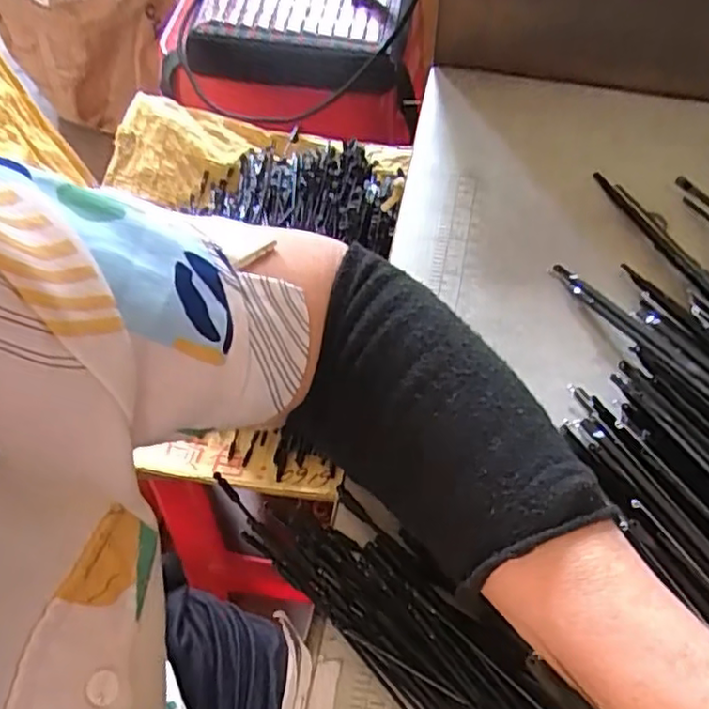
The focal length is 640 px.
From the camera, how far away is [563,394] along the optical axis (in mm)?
316

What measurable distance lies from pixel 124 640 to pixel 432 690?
0.117 m

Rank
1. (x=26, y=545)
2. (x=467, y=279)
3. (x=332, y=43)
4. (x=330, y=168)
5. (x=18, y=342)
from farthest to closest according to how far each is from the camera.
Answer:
(x=332, y=43) → (x=330, y=168) → (x=467, y=279) → (x=26, y=545) → (x=18, y=342)

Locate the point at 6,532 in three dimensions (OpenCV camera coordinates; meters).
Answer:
(-0.104, 0.055, 0.194)

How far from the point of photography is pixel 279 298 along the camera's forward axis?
0.231 meters

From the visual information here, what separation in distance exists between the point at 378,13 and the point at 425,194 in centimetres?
56.9

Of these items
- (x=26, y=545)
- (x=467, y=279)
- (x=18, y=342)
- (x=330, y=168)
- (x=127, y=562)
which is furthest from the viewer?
(x=330, y=168)

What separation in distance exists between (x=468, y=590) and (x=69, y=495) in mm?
133

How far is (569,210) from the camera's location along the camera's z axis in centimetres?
39.9

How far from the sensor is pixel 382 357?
0.234 metres

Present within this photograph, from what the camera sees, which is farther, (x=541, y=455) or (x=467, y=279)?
(x=467, y=279)

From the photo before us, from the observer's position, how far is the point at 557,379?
1.060 feet

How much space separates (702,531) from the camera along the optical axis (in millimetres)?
261

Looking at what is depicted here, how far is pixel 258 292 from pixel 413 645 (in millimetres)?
144

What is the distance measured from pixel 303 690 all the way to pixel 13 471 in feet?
0.429

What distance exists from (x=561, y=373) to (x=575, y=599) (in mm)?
163

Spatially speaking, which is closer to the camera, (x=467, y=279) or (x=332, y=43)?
(x=467, y=279)

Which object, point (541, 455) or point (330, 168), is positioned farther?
point (330, 168)

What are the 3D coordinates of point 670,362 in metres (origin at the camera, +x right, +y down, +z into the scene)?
(0.157, 0.006, 0.313)

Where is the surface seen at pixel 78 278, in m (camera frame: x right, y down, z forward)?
(-0.073, -0.018, 0.184)

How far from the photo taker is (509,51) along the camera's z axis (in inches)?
20.86

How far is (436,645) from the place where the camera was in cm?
23.2

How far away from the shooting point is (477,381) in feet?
0.738
